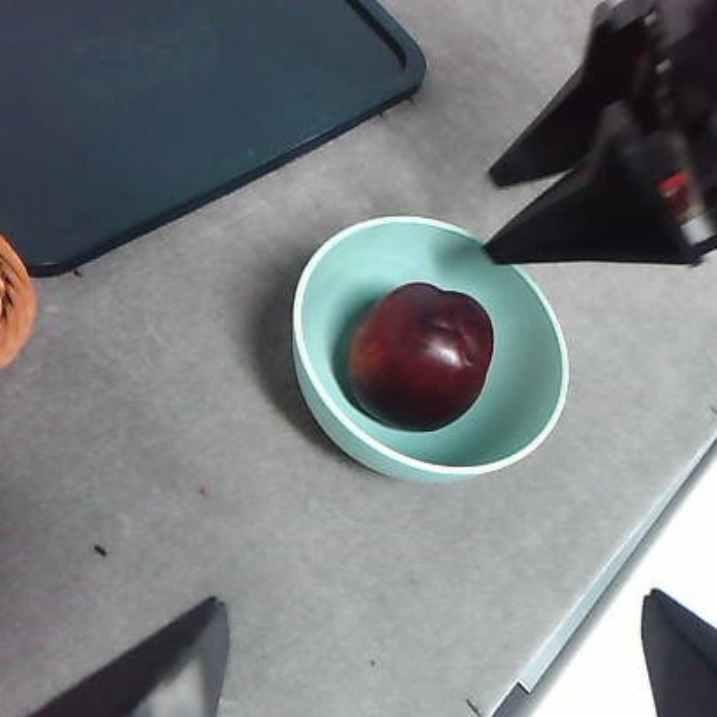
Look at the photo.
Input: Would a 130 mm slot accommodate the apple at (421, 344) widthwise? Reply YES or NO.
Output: YES.
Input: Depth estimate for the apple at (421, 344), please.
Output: 32.9 cm.
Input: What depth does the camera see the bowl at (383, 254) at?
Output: 36.2 cm.
